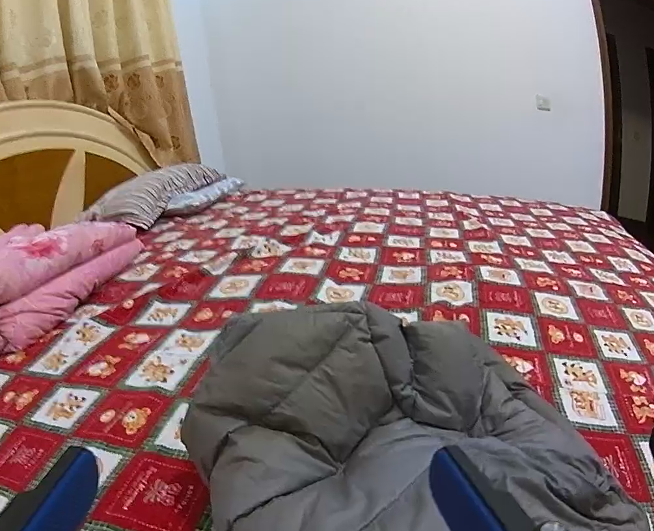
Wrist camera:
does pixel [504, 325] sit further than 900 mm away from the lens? no
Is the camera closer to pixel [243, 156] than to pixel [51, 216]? no
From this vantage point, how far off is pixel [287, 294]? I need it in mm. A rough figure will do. 670
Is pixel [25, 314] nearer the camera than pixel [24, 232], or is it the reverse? pixel [25, 314]
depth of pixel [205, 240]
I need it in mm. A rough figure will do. 1000
